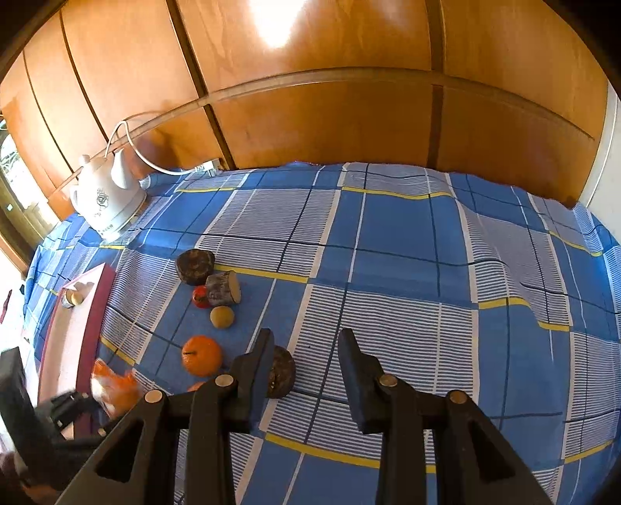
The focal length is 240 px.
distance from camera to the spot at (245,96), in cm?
31.7 centimetres
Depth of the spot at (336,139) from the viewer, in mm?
355 millimetres
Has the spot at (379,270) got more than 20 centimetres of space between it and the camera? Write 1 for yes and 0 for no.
1
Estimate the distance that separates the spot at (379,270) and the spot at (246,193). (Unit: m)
0.249 metres
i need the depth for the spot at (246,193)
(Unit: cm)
36.7 centimetres
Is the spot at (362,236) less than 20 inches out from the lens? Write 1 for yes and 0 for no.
1
